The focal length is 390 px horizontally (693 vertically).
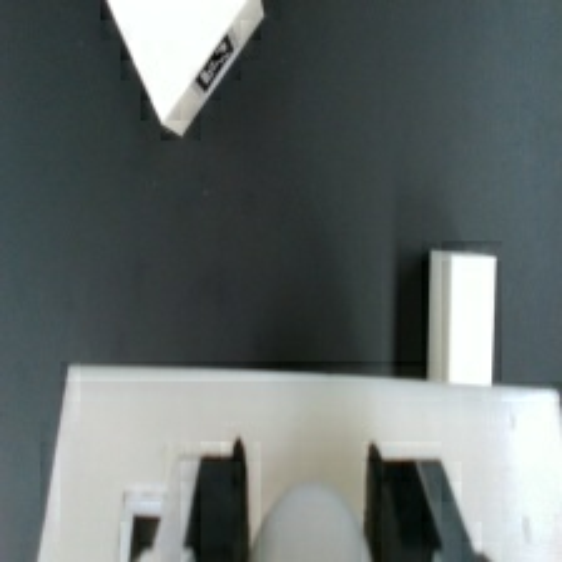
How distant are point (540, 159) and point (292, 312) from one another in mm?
139

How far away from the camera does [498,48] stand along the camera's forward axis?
8.19 inches

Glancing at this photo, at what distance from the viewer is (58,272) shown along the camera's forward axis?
22.3 centimetres

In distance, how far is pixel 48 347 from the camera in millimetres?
225

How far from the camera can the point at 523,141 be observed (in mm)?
210

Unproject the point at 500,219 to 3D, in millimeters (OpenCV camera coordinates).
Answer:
(115, -17, 212)

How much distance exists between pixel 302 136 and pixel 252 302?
5.8 cm

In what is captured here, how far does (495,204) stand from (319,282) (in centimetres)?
9.6

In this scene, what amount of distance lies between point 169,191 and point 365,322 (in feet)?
0.38

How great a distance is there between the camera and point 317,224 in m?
0.22

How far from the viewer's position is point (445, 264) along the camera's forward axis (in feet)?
0.64

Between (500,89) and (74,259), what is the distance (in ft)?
0.78

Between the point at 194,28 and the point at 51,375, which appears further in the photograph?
the point at 51,375

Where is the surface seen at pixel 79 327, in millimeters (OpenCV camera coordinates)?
(-116, 16, 224)

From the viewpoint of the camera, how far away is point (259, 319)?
220 mm

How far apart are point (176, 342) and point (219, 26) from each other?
9.9 cm

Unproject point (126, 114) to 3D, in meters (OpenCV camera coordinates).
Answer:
(-0.086, -0.050, 0.217)

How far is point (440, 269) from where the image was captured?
0.20 metres

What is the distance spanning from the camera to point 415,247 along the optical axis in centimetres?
21.4
